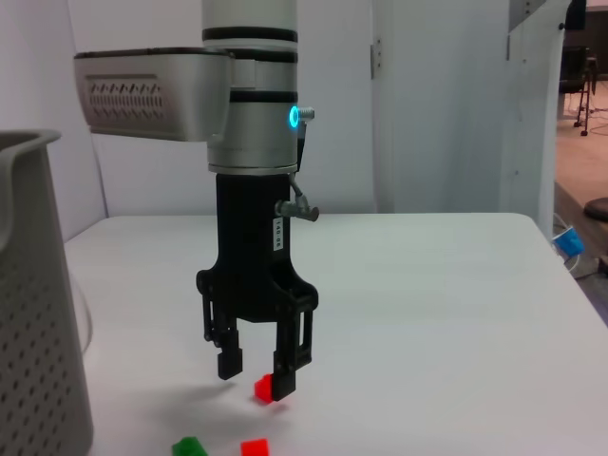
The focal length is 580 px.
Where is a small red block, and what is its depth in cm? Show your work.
Location: (264, 388)
Edge pixels: (262, 376), (263, 403)
Apparent size = √((263 − 262)² + (403 − 376)²) = 27 px
Physical size ≈ 1.8 cm
Distance from the camera = focal length × physical size / apparent size = 580 × 1.8 / 27 = 38.7 cm
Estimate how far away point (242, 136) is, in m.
0.305
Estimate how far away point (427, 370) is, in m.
0.417
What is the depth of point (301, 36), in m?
0.750
